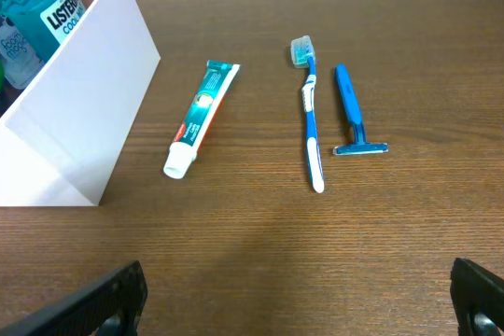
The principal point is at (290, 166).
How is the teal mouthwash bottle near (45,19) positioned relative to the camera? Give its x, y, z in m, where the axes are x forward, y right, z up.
[0.214, -0.174, 0.105]
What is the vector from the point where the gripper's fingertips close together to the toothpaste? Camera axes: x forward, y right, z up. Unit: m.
[0.215, -0.070, 0.133]
